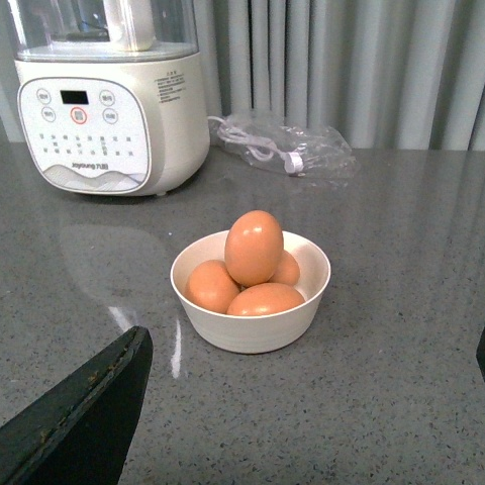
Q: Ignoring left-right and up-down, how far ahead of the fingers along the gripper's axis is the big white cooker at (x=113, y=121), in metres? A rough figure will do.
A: 0.37
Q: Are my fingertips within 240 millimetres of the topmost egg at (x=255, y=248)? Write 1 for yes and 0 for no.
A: 1
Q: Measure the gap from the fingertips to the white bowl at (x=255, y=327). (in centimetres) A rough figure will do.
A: 17
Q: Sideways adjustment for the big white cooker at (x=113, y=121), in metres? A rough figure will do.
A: 0.19 to the left
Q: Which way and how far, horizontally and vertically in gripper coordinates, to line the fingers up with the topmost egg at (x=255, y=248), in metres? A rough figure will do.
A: 0.02 to the left, then 0.07 down
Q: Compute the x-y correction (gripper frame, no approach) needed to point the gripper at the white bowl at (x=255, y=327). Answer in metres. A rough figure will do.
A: 0.02 to the left, then 0.11 down
